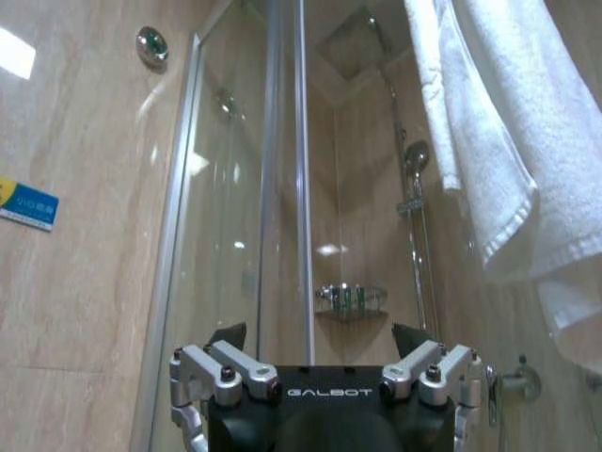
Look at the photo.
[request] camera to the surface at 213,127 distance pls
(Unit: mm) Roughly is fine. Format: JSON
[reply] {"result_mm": 904}
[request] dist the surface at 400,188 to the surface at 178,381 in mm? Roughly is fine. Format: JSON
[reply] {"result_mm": 1383}
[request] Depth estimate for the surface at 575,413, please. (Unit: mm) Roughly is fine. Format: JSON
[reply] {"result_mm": 860}
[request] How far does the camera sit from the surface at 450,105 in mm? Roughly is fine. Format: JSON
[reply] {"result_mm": 513}
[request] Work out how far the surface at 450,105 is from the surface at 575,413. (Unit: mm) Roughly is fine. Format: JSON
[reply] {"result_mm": 834}
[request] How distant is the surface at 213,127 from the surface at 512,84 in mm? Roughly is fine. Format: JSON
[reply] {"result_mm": 742}
